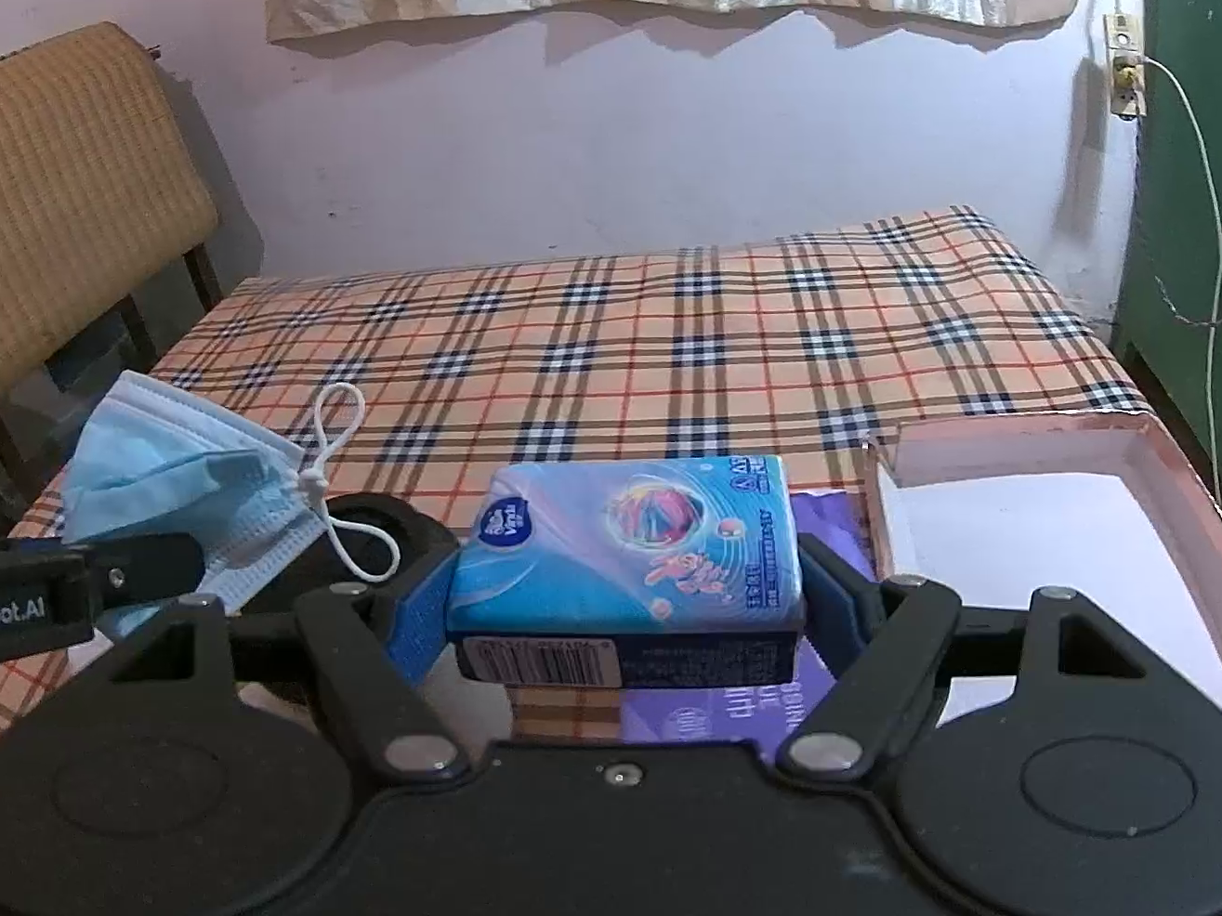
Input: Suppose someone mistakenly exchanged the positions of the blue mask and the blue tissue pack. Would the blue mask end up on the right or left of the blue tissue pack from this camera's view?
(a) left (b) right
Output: (b)
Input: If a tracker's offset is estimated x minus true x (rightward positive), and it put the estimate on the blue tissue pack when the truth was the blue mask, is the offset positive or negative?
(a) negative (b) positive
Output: (b)
